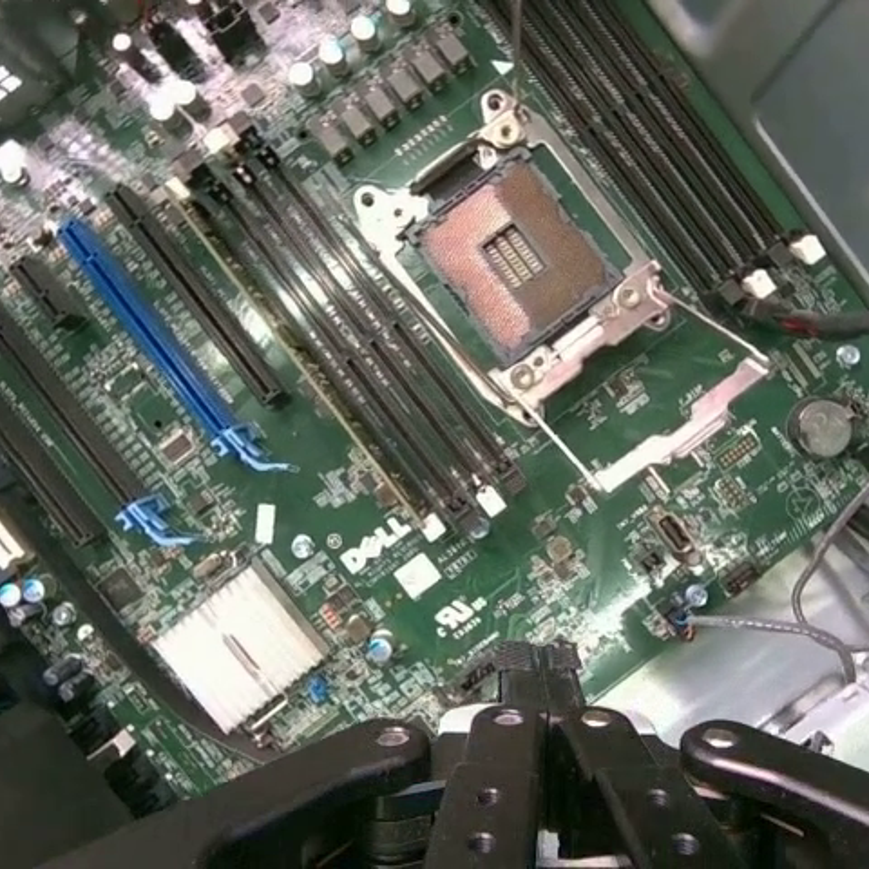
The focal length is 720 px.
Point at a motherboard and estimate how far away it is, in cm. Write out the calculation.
Position in the image: (344, 372)
Edge pixels: (8, 620), (707, 91)
Apparent span = sqrt((707 - 8)^2 + (620 - 91)^2) = 877 px
Actual span: about 30.5 cm
Distance = focal length * actual span / apparent span = 720 * 30.5 / 877 = 25.0 cm
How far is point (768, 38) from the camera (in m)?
0.21
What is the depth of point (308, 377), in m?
0.25
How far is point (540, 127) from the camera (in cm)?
24.9
